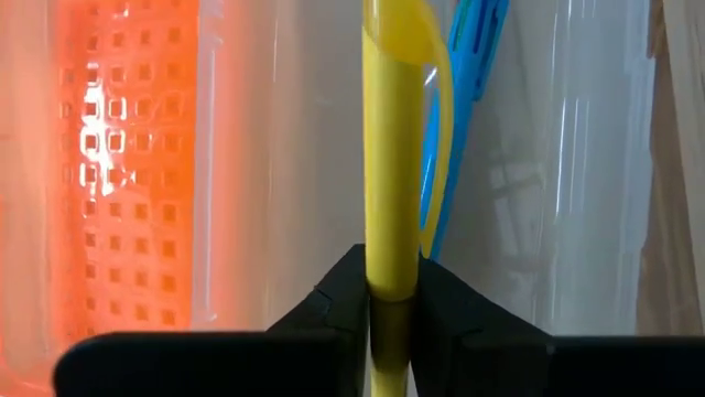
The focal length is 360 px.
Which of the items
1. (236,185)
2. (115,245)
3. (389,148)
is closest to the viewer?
(389,148)

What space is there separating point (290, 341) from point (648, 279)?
139 mm

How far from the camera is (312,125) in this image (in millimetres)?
155

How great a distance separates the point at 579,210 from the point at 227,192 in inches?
5.69

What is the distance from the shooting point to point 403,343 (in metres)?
0.080

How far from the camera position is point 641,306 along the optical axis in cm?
12.3

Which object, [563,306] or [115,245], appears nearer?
[563,306]

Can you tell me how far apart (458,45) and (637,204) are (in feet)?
0.274

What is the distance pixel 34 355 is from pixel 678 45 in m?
0.318

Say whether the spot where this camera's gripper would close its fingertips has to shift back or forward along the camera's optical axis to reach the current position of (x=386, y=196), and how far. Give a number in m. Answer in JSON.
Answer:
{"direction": "back", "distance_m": 0.042}

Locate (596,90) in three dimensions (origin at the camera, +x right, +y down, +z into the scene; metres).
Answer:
(0.086, -0.040, 0.126)

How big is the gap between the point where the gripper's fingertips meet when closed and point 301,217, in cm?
5.9

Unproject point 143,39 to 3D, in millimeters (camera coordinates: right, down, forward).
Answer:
(-106, -82, 178)

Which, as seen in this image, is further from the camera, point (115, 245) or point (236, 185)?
point (115, 245)

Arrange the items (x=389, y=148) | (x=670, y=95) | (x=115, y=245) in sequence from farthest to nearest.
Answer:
(x=115, y=245)
(x=670, y=95)
(x=389, y=148)

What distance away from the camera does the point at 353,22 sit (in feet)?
0.491

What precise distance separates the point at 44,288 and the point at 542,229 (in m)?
0.249

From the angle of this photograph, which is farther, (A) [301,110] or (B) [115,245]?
(B) [115,245]

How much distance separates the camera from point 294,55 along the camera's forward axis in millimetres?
157

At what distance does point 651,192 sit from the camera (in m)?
0.122

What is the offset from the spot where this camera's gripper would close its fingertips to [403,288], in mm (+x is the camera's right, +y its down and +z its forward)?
(0, -1, -35)

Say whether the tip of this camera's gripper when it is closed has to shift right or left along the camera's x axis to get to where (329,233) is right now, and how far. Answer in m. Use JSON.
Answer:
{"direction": "left", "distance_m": 0.021}

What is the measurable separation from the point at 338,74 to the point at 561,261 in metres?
0.114

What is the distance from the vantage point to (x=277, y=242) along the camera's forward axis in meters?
0.159

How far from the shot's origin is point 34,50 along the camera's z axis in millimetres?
191

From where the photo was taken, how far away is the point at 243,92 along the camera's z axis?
0.520 feet

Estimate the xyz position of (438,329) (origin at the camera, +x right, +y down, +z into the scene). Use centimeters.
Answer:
(1.6, 2.4, 6.7)
